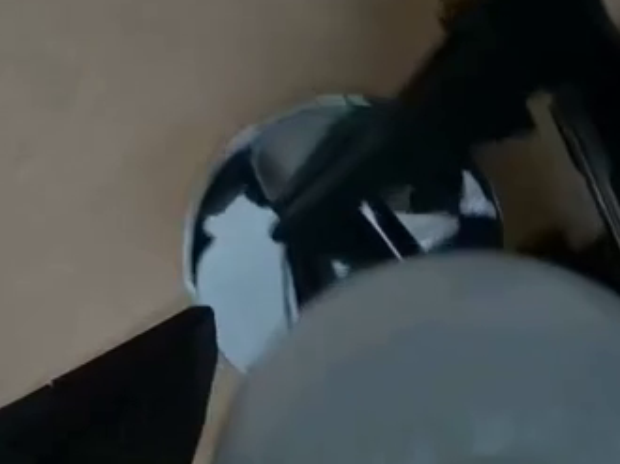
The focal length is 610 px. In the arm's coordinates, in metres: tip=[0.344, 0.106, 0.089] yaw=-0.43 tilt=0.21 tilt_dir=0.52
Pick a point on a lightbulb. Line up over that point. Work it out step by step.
Lightbulb: pixel (496, 410)
Going straight down, the gripper lands at: (406, 327)
Offset right in the picture ≈ -0.001 m
Offset up in the picture ≈ 0.009 m, after correcting for the viewing angle (in raw pixels, the point is below the landing spot)
Picture right, in the arm's axes = (cos(yaw), sin(yaw)) = (cos(-0.43), sin(-0.43)) = (0.909, -0.417)
Picture up, in the arm's axes = (-sin(yaw), cos(yaw)) = (0.417, 0.909)
Move = offset right · picture right + offset up · picture up = -0.001 · (0.909, -0.417) + 0.009 · (0.417, 0.909) = (0.003, 0.009) m
Goal = tip + move = (0.344, 0.106) + (0.003, 0.009) = (0.347, 0.115) m
Distance to move = √(0.003² + 0.009²) = 0.009 m
Lined up before moving (within 0.02 m)? 0.009 < 0.02, so yes
